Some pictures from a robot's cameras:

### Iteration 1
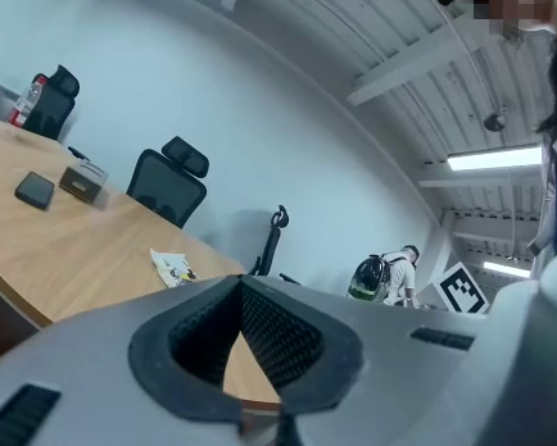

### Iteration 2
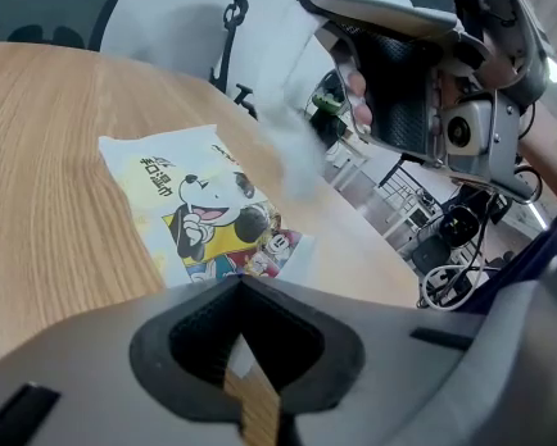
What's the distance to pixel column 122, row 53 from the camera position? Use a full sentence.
Looking through the camera, pixel column 122, row 53 is about 0.612 m away.
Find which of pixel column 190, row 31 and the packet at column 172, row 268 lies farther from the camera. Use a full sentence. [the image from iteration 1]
Between pixel column 190, row 31 and the packet at column 172, row 268, the more distant from the lens is pixel column 190, row 31.
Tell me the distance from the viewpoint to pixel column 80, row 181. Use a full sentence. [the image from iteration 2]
The distance from the camera to pixel column 80, row 181 is 0.090 m.
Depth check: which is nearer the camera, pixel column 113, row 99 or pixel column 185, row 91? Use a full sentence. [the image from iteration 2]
Depth-wise, of pixel column 113, row 99 and pixel column 185, row 91, the nearer is pixel column 113, row 99.
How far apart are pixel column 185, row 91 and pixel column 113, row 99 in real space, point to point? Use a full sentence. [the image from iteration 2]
The estimated distance from pixel column 113, row 99 to pixel column 185, row 91 is 0.210 m.
